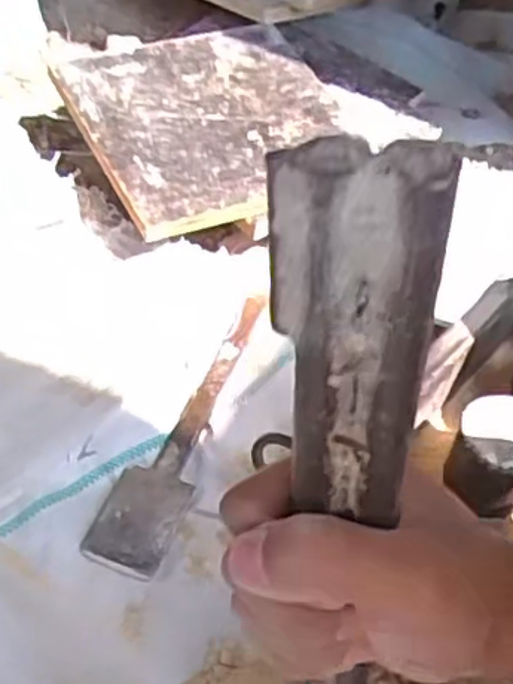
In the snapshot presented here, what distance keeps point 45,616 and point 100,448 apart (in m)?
0.131

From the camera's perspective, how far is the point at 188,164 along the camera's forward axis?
2.462ft

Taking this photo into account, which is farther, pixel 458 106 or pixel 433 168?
pixel 458 106

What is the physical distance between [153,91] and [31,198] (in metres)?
0.149

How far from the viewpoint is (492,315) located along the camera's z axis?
0.588 metres

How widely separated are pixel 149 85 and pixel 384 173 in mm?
683

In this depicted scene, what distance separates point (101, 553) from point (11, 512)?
71 millimetres

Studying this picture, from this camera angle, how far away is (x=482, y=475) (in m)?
0.523

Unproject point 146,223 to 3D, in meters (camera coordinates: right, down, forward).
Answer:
(-0.090, -0.096, 0.704)

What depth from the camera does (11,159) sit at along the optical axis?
32.77 inches

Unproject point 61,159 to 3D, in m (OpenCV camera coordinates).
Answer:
(-0.181, -0.168, 0.806)

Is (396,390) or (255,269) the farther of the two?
(255,269)

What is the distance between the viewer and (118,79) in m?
0.803

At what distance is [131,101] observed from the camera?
788 millimetres

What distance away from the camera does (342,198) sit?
167 millimetres

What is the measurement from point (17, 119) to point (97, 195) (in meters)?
0.155

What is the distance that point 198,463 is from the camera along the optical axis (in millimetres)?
654

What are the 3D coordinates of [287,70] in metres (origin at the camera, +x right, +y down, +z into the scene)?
(0.031, -0.263, 0.846)

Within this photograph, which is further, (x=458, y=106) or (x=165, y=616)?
(x=458, y=106)

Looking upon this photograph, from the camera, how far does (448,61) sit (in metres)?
0.942

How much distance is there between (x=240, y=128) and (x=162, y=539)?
1.277ft

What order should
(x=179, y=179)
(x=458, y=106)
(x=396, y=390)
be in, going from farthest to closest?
(x=458, y=106) > (x=179, y=179) > (x=396, y=390)

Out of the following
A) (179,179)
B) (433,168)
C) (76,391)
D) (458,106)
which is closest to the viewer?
(433,168)
